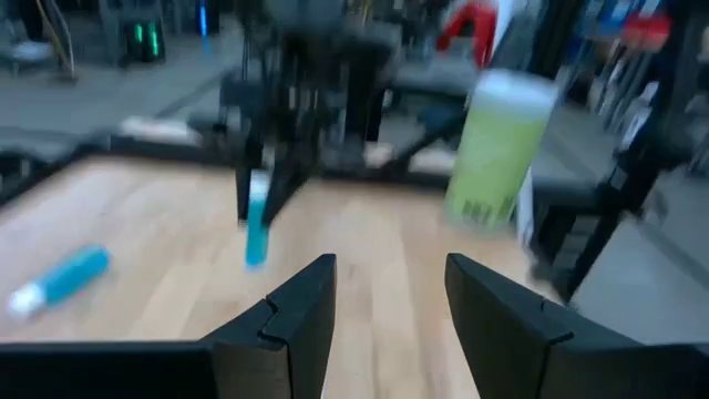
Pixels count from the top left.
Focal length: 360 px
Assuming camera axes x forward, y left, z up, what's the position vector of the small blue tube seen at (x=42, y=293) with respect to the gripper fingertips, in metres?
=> (0.235, 0.315, -0.068)
